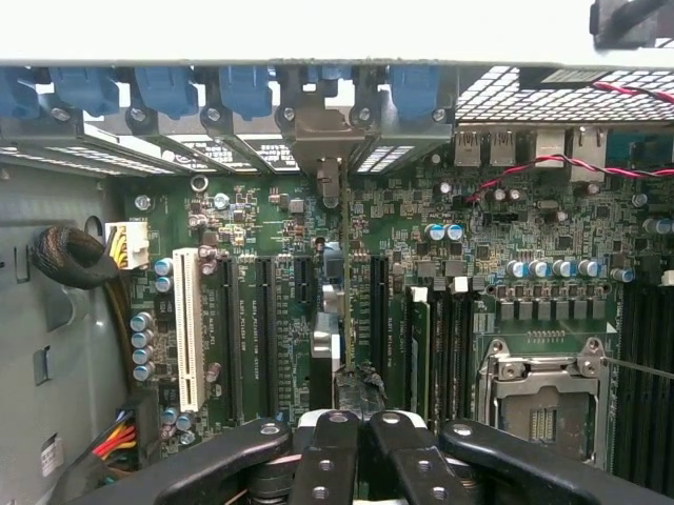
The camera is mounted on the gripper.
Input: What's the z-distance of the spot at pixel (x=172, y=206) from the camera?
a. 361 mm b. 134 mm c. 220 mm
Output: c
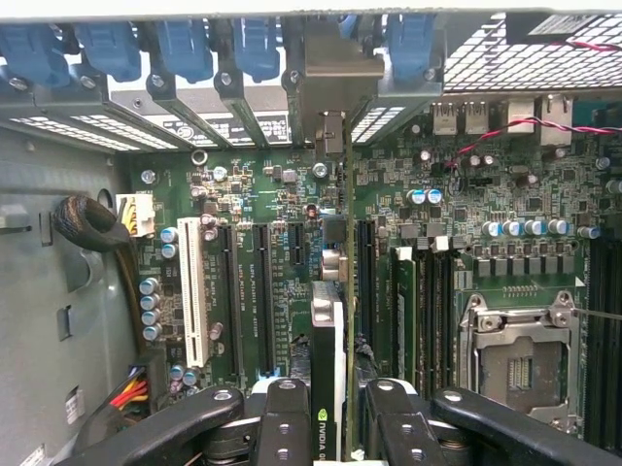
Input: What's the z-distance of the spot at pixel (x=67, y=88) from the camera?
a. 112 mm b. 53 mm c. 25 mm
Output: a
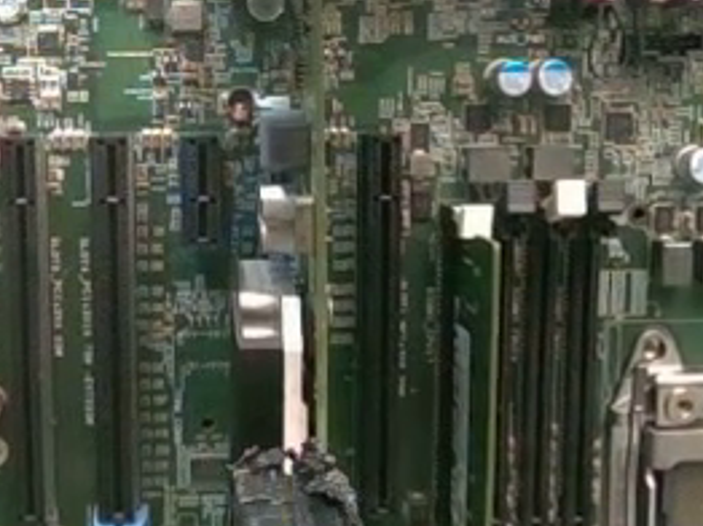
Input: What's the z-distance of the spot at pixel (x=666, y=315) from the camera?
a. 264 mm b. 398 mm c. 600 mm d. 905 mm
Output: a
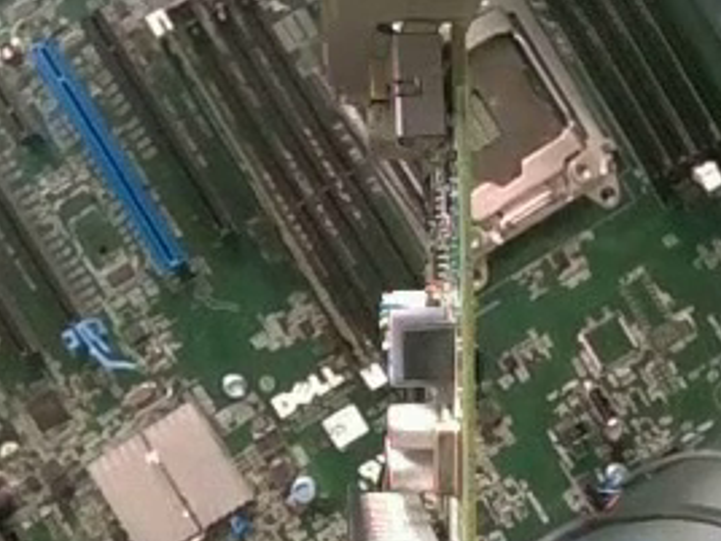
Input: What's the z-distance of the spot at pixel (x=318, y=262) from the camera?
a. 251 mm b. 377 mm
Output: b
